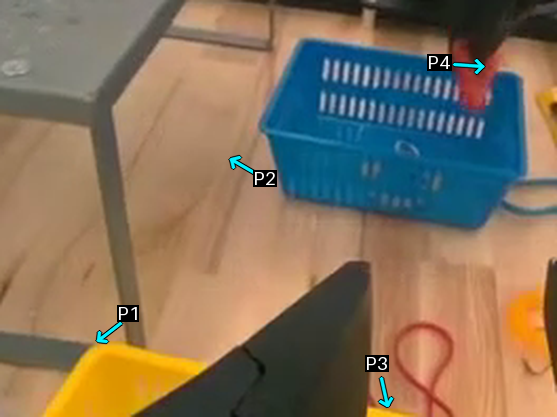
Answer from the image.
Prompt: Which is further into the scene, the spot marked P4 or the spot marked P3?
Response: spot marked P4

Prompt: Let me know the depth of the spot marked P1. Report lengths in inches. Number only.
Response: 14.0

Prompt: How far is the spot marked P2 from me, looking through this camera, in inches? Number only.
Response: 18.0

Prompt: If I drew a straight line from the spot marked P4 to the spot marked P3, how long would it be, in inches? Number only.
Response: 7.6

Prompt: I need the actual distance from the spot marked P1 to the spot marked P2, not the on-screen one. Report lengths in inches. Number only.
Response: 6.0

